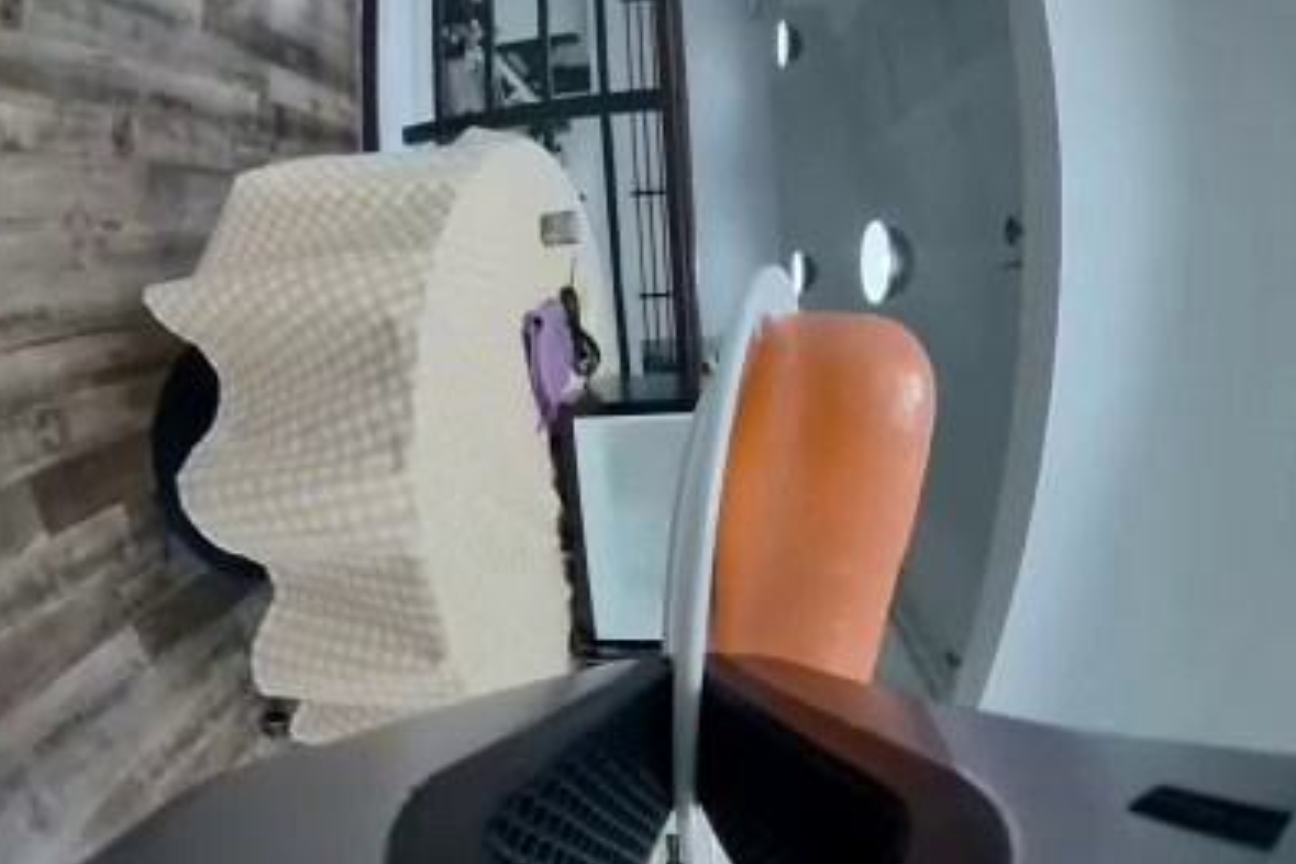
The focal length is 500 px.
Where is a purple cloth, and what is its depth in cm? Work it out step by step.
Position in the image: (549, 347)
Edges: (549, 301), (549, 420)
Span in the image = 420 − 301 = 119 px
Physical span ≈ 16.5 cm
Depth = focal length × physical span ÷ span in the image = 500 × 16.5 ÷ 119 = 69.3 cm
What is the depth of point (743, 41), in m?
3.997
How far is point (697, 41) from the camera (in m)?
3.900
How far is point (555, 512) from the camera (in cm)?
69.8
